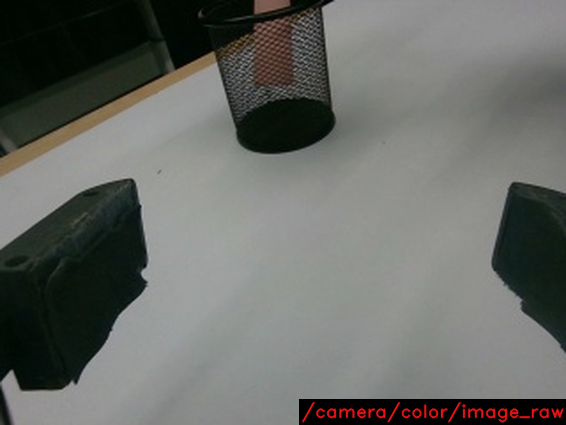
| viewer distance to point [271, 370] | 0.161 m |
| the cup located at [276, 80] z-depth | 0.263 m |
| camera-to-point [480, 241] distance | 0.195 m |
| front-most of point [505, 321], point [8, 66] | point [505, 321] |
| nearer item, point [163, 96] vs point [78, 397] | point [78, 397] |
